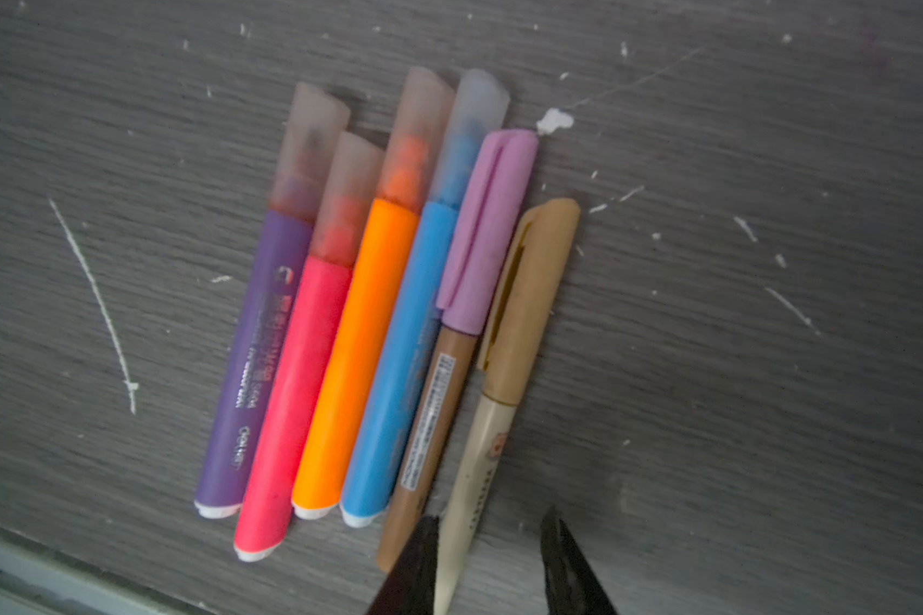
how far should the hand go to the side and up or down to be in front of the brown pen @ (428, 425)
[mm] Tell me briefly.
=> 19 millimetres left and 12 millimetres up, roughly.
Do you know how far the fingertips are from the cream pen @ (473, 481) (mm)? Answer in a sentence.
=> I estimate 19 millimetres.
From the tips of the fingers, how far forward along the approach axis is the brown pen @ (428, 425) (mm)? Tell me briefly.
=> Close to 25 millimetres.
